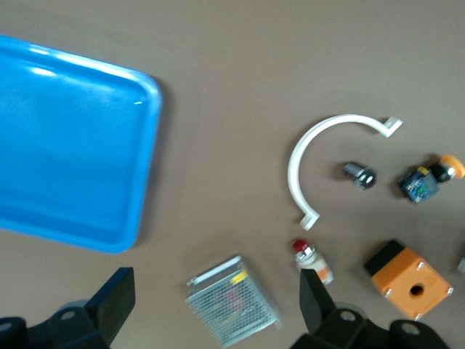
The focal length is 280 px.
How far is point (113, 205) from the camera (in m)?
0.431
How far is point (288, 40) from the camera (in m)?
0.376
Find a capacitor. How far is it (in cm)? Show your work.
Location: (360, 174)
Opposite edges: (343, 167), (374, 183)
Span in pixels = √((374 - 343)² + (183 - 167)²) = 35 px
Actual span ≈ 4.8 cm
Depth = focal length · actual span / span in pixels = 280 · 4.8 / 35 = 38.4 cm
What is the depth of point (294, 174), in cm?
39.9
